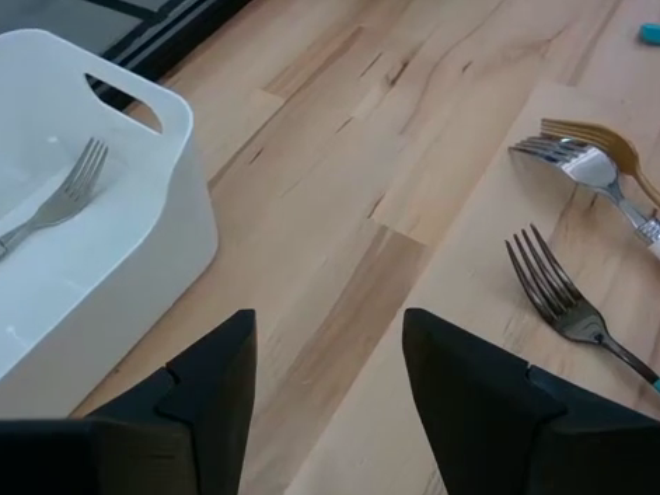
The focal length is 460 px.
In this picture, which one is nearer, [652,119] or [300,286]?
[300,286]

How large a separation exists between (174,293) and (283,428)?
3.16 inches

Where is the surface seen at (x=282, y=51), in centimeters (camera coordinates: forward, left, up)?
(32.3, 3.5, 14.0)

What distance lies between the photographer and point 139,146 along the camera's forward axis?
22.8cm

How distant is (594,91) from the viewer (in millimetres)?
287

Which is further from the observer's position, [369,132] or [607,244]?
[369,132]

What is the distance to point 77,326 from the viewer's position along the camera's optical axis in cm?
16.2

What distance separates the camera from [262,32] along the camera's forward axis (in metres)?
0.336

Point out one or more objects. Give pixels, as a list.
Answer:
- white bin (152, 205)

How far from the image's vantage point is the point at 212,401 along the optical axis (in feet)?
0.213

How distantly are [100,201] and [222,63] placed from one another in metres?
0.137

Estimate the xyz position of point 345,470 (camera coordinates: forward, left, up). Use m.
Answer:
(0.178, -0.006, -0.088)

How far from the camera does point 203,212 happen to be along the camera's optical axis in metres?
0.200

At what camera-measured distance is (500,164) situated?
259 millimetres

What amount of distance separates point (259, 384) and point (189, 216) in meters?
0.079

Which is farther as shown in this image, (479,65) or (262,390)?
(479,65)

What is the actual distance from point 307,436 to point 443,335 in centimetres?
11.7

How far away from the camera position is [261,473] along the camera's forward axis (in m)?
0.178
